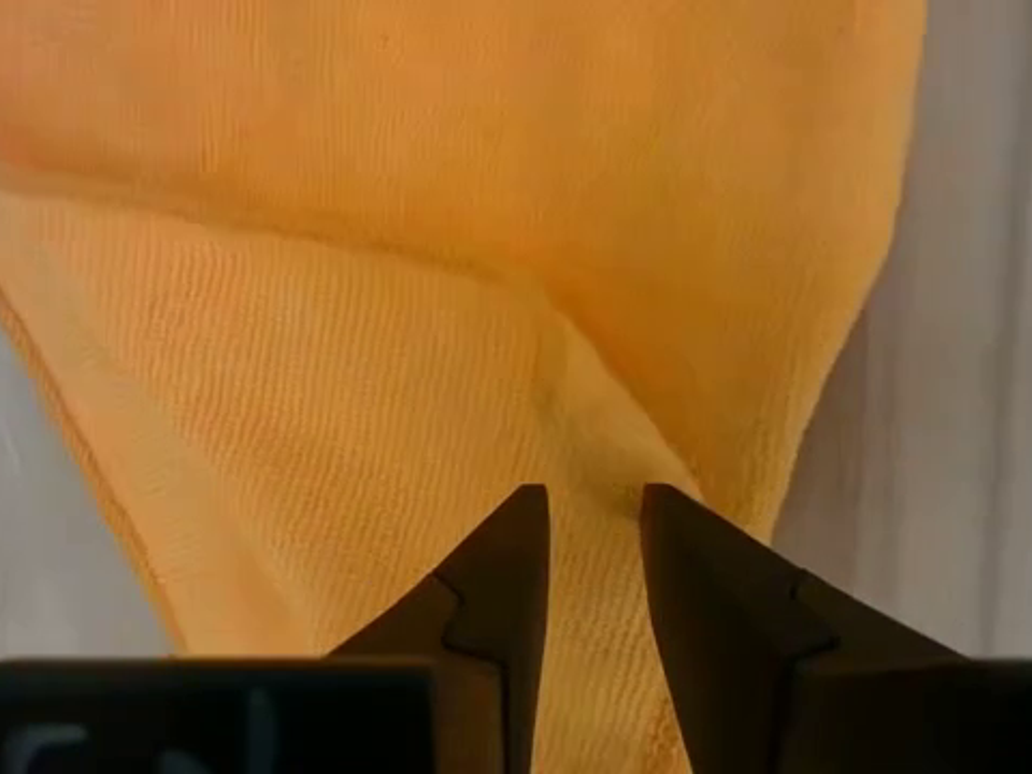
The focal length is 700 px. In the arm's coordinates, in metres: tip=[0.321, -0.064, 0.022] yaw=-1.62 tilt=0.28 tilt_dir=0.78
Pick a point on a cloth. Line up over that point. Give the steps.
Cloth: at (592, 433)
Going straight down, the gripper lands at: (618, 478)
Offset right in the picture ≈ -0.005 m
Offset up in the picture ≈ 0.008 m
Picture right, in the arm's axes = (cos(yaw), sin(yaw)) = (cos(-1.62), sin(-1.62)) = (-0.049, -0.999)
Picture up, in the arm's axes = (-sin(yaw), cos(yaw)) = (0.999, -0.049)
Move = offset right × picture right + offset up × picture up = -0.005 × (-0.049, -0.999) + 0.008 × (0.999, -0.049) = (0.008, 0.005) m
New position = tip + move = (0.321, -0.064) + (0.008, 0.005) = (0.329, -0.059) m
Distance to move = √(0.008² + 0.005²) = 0.009 m
Lined up before the move (within 0.02 m)? 0.009 < 0.02, so yes
